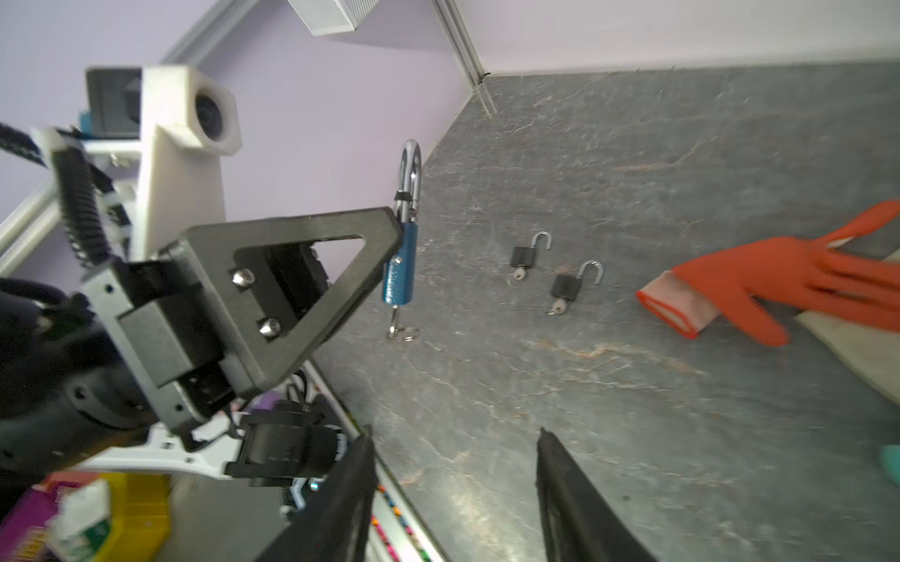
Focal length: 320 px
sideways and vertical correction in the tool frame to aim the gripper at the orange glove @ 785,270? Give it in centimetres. Right 30.8 centimetres; down 4.3 centimetres.
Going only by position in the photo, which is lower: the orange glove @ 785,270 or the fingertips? The fingertips.
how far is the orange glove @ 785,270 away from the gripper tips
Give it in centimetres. 36.6 centimetres.
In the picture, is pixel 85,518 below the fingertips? Yes.
